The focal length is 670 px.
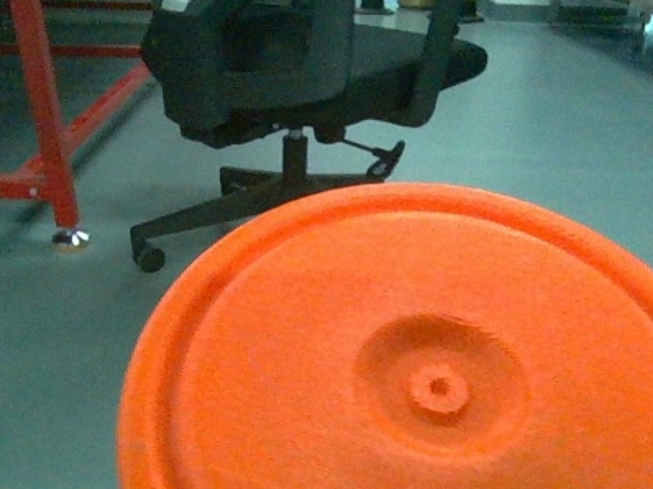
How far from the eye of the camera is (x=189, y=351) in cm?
6.4

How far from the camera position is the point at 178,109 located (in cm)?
105.1

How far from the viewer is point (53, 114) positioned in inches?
49.57

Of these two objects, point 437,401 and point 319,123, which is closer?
point 437,401

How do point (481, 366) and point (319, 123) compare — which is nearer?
point (481, 366)

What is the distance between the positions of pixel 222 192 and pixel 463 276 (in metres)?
1.56

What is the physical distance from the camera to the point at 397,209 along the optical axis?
0.07m

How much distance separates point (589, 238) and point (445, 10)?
1.05 meters

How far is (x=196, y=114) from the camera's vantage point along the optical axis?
3.369 ft

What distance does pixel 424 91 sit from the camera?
107.0 cm

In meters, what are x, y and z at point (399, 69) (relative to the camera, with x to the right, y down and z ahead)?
(0.112, -0.272, 1.055)

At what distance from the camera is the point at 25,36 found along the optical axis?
1.19 metres

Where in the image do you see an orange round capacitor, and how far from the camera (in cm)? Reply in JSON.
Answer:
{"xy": [453, 435], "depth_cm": 6.4}

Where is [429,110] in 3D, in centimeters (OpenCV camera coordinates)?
(16.3, -21.5, 108.9)

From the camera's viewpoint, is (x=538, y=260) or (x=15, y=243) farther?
(x=15, y=243)

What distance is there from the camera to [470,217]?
0.07m

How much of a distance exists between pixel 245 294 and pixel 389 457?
0.071 feet
